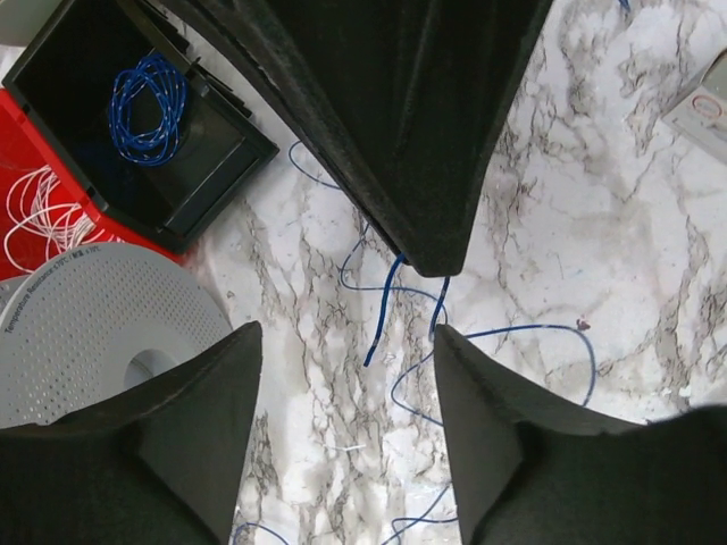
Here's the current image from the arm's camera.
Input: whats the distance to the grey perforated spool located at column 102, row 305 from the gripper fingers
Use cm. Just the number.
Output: 18.4
